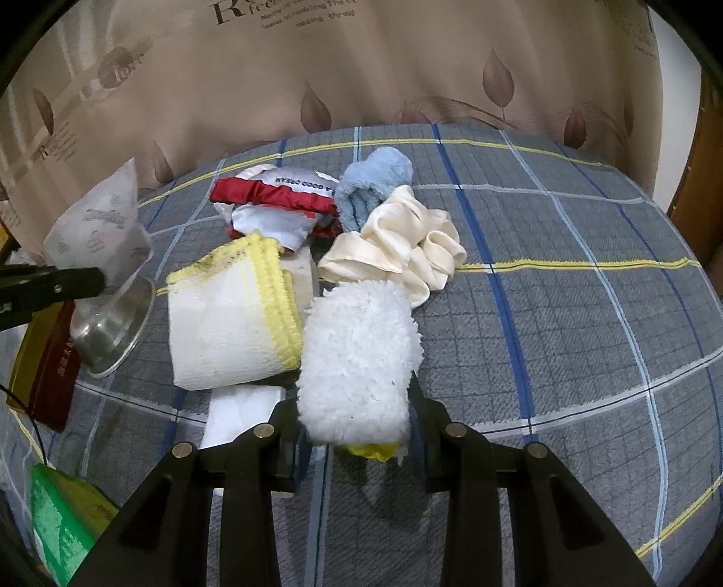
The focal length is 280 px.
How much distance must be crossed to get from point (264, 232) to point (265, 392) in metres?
0.10

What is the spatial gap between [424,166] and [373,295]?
23.0 centimetres

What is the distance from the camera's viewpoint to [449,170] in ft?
0.86

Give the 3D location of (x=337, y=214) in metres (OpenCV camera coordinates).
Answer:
(-0.016, -0.065, 0.189)

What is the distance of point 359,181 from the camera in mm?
163

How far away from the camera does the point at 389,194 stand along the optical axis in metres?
0.17

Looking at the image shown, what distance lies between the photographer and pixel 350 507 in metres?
0.11

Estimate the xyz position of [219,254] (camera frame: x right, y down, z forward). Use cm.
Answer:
(-7.5, -2.8, 13.4)

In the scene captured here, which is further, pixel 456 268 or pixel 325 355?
pixel 456 268

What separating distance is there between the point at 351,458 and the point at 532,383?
0.342 feet

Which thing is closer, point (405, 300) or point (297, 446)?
point (297, 446)

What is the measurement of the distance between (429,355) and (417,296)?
3.4 centimetres

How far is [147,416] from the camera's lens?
0.14m

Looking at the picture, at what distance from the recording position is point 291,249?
166mm

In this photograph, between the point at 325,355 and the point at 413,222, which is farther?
the point at 413,222

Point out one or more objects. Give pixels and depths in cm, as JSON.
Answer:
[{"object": "fluffy white cloth", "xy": [357, 357], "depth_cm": 9.5}]

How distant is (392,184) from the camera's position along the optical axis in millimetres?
177

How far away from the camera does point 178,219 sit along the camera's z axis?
298 millimetres
